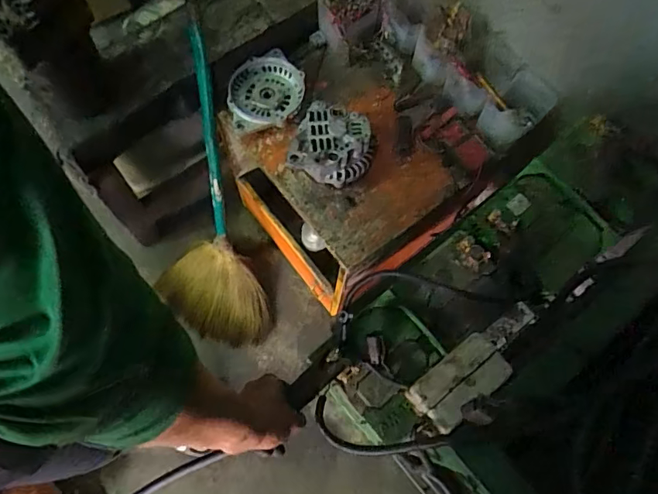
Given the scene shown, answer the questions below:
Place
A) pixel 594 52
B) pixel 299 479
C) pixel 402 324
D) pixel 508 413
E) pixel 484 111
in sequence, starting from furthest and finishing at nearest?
1. pixel 299 479
2. pixel 484 111
3. pixel 594 52
4. pixel 402 324
5. pixel 508 413

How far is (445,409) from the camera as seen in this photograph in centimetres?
48.4

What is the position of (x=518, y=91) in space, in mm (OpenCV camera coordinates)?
(345, -283, 881)

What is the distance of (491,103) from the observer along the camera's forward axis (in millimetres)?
872

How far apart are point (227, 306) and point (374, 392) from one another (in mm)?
673

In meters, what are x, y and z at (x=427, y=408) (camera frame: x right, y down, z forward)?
(0.100, 0.164, 0.491)

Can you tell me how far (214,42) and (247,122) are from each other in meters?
0.158

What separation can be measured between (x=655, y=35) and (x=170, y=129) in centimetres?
101.5

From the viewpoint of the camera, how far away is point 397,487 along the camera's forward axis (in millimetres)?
1144

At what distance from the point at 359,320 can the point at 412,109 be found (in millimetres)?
456

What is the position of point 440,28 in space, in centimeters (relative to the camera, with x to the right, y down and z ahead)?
(20.7, -40.8, 90.2)

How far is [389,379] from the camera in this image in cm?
64.5

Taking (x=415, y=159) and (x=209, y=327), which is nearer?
(x=415, y=159)

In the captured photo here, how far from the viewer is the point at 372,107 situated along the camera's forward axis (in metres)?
0.938

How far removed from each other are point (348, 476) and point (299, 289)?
18.78 inches

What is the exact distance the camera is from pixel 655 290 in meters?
0.527

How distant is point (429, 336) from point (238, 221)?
2.635ft

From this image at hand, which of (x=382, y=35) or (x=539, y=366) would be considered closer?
(x=539, y=366)

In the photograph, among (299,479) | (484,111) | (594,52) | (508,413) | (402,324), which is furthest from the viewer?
(299,479)

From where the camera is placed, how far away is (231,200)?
1353 millimetres

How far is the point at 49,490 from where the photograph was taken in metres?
1.026

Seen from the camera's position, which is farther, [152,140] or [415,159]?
[152,140]

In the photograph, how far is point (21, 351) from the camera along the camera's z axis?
231 mm
